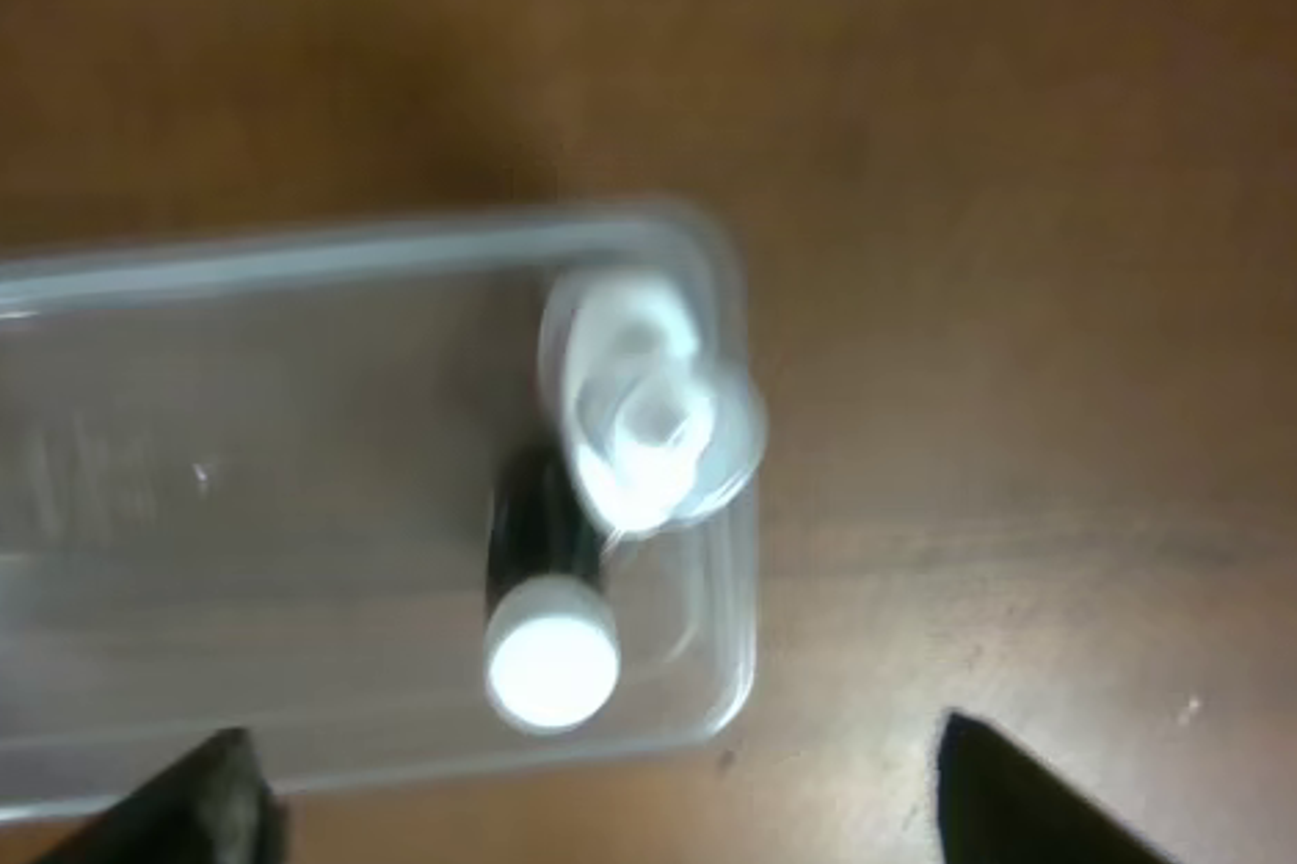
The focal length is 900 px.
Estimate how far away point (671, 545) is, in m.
0.317
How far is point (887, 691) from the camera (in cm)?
33.4
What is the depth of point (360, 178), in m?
0.285
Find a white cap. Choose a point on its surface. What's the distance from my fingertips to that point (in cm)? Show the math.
Where the fingertips would meet: at (561, 778), depth ≈ 9.5 cm
White cap: at (550, 633), depth ≈ 20.0 cm
Forward = object depth - fingertip depth = 20.0 - 9.5 = 10.5 cm
Right of the fingertips ≈ -0.3 cm
Down from the fingertips ≈ 0.6 cm
Total distance = √(forward² + right² + down²) = √(10.5² + (-0.3)² + 0.6²) = 10.5 cm
